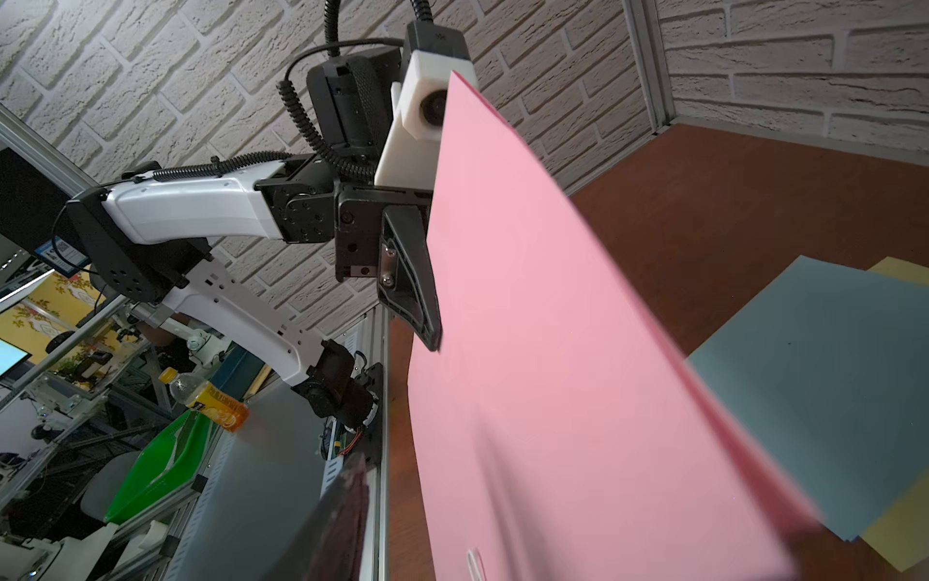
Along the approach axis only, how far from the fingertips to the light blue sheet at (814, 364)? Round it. 6 in
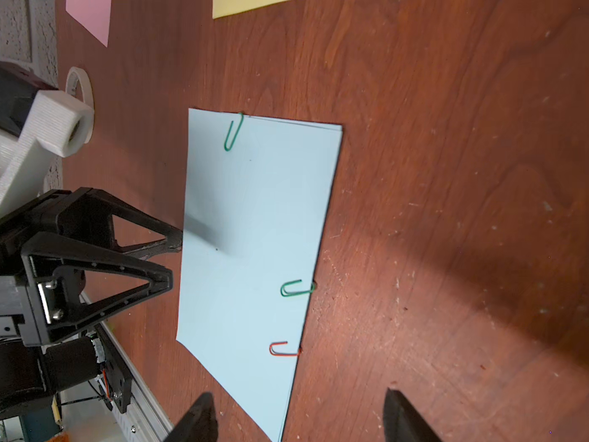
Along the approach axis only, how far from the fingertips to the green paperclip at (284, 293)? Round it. 4 in
